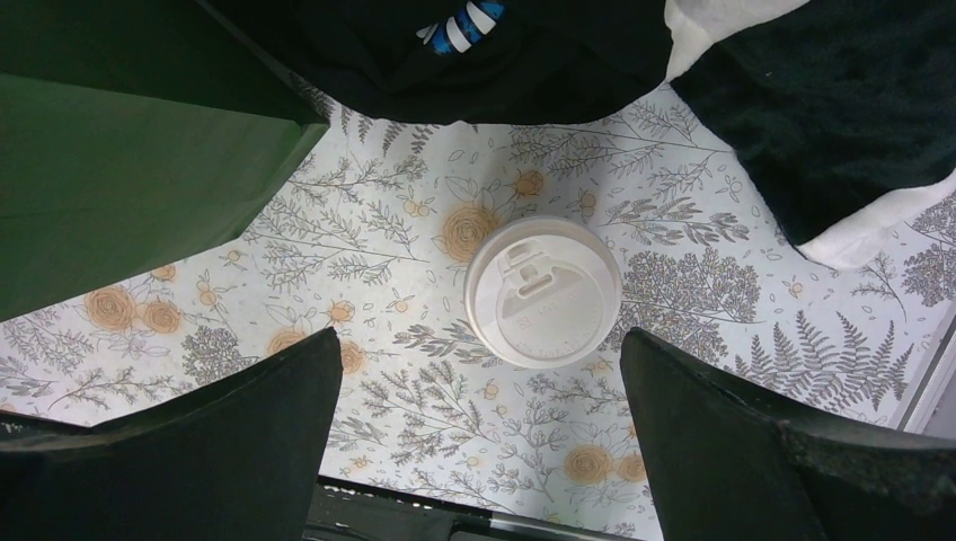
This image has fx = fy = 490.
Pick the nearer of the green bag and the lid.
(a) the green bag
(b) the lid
a
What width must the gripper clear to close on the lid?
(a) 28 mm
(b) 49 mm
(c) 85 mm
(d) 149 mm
c
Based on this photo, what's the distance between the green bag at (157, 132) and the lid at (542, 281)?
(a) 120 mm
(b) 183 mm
b
